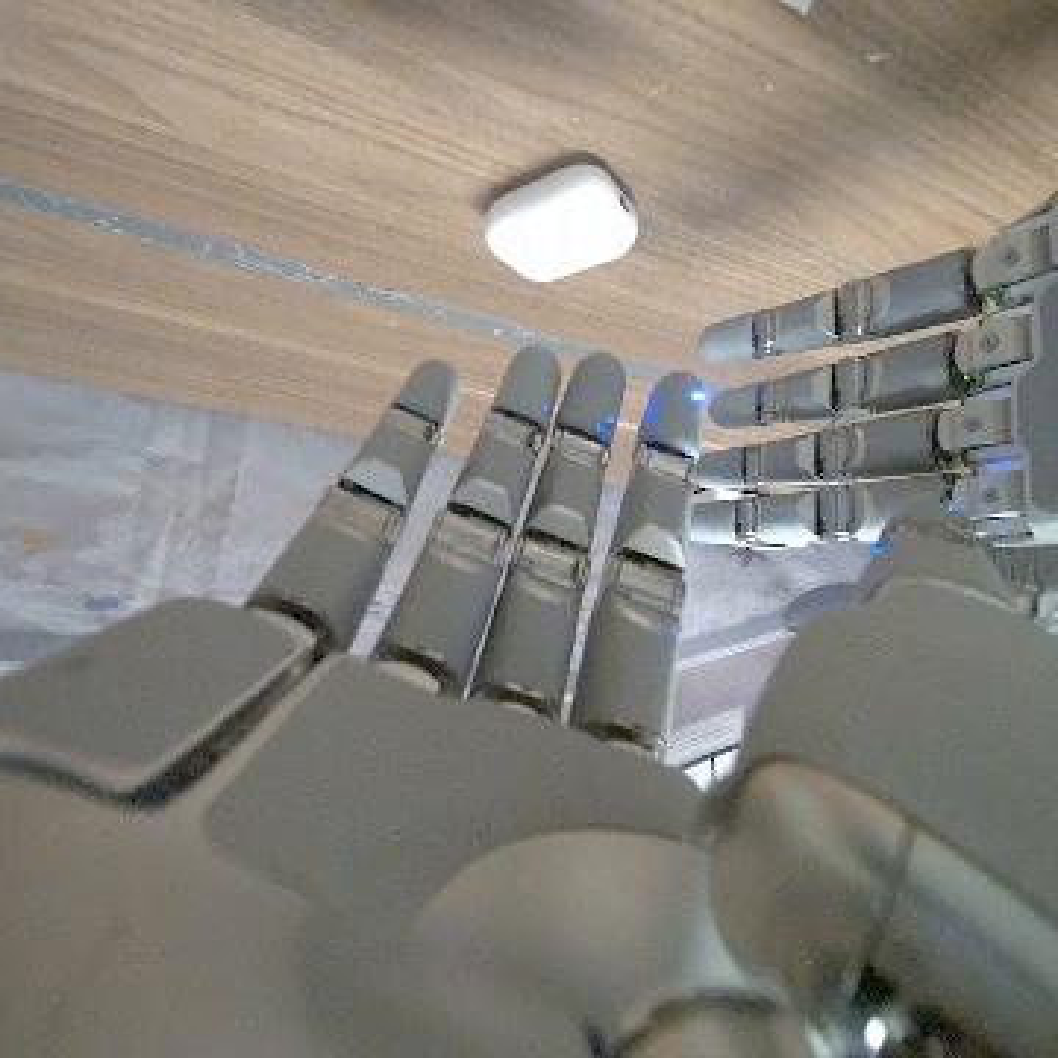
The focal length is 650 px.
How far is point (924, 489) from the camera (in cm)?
20.0
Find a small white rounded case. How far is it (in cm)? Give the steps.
Position in the image: (562, 218)
Edges: (486, 249), (631, 191)
Apparent span = √((631 - 486)² + (249 - 191)²) = 156 px
Actual span ≈ 6.1 cm
Depth = focal length · actual span / apparent span = 650 · 6.1 / 156 = 25.4 cm
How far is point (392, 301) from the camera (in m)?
0.356
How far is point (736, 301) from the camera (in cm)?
33.9
